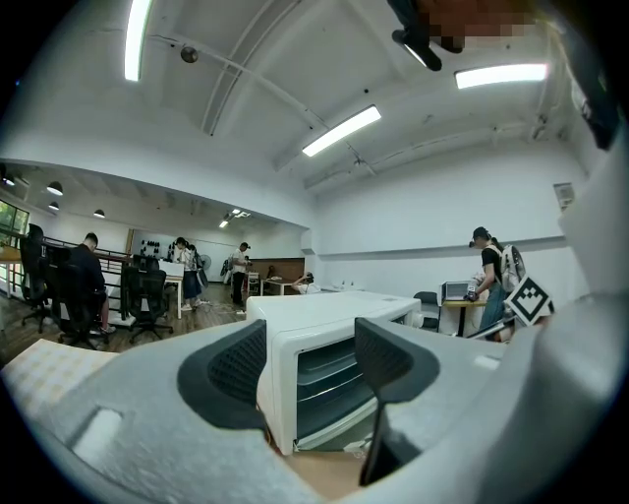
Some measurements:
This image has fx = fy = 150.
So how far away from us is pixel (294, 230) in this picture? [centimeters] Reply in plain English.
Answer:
Along the camera's viewing axis, pixel (294, 230) is 466.4 centimeters out.
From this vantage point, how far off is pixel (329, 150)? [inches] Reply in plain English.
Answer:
From where the picture was taken, pixel (329, 150) is about 99.7 inches away.
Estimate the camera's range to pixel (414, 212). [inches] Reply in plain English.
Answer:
The range from the camera to pixel (414, 212) is 86.9 inches.
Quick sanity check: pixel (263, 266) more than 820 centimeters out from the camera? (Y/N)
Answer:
N
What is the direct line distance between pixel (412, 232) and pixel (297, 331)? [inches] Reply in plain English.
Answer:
Going straight from pixel (412, 232) to pixel (297, 331) covers 105.0 inches.
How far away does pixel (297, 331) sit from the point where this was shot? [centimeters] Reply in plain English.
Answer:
The camera sees pixel (297, 331) at a depth of 17.9 centimeters.
